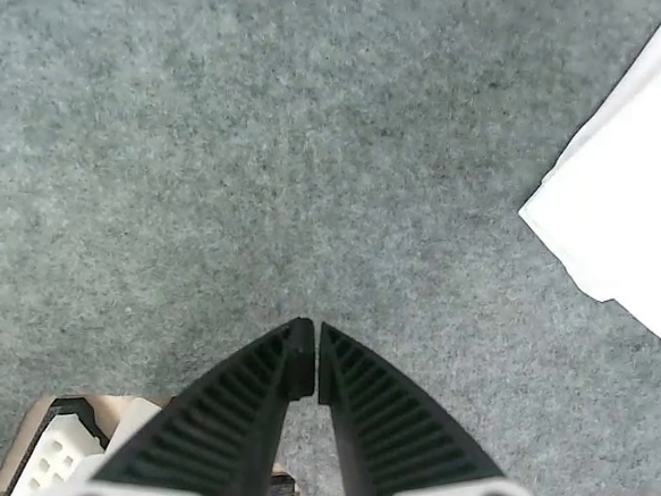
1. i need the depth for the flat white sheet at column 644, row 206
242mm
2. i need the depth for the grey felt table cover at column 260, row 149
227mm
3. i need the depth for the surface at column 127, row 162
222mm
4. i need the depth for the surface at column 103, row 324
234mm
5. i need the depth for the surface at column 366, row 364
117mm
